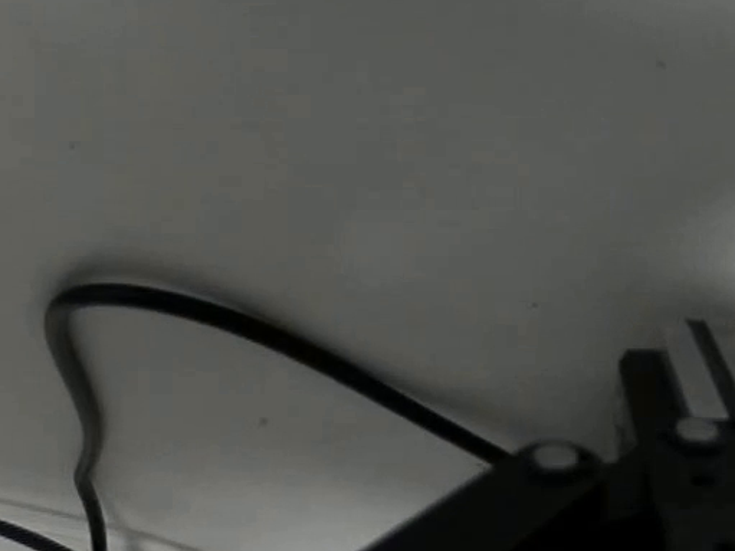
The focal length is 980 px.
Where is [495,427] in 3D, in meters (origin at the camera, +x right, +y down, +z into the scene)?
(0.044, 0.052, 0.333)

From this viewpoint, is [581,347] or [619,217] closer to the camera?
[619,217]

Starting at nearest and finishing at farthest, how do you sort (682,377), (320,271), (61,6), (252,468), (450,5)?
(682,377) < (450,5) < (61,6) < (320,271) < (252,468)

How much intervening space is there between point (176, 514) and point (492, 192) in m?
0.328

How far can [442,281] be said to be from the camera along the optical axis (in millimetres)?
262

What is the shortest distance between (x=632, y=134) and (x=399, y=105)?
0.049 meters

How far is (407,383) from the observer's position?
1.046 feet

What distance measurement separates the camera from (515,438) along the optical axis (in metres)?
0.337

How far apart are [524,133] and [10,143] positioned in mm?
128

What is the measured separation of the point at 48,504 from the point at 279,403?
0.724 feet

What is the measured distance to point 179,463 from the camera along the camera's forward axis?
0.433m

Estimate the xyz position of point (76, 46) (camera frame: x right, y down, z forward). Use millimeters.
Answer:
(-60, -48, 216)

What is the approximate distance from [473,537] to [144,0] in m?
0.135

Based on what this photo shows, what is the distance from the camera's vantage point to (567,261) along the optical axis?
24.0 cm

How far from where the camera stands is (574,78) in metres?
0.188

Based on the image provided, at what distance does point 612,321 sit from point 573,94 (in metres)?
0.087

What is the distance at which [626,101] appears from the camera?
0.621 ft

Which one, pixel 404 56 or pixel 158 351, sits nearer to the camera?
pixel 404 56

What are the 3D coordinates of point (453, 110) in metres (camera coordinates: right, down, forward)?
(0.018, -0.034, 0.204)

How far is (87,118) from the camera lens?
9.31 inches

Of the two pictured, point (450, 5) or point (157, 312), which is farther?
point (157, 312)

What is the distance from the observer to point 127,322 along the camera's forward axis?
0.325 meters

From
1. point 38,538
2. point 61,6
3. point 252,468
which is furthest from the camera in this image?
point 38,538
